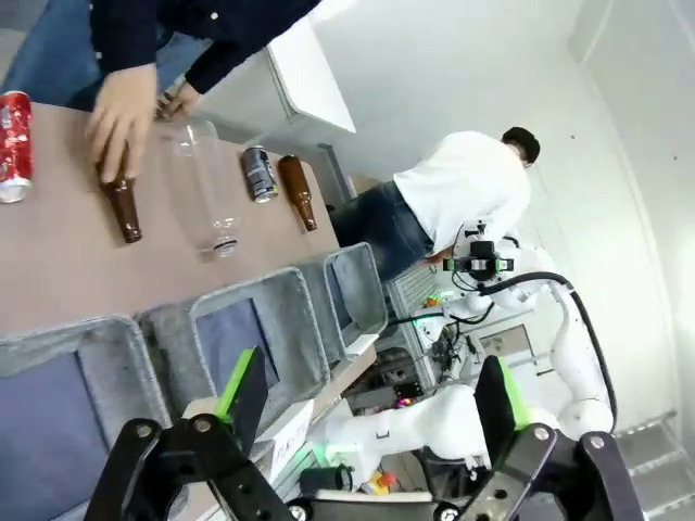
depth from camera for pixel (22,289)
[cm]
about 35.0 centimetres
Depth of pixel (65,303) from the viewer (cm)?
about 40.5 centimetres
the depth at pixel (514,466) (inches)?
about 3.3 inches
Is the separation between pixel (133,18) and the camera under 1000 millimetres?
yep
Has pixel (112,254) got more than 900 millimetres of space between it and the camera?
nope
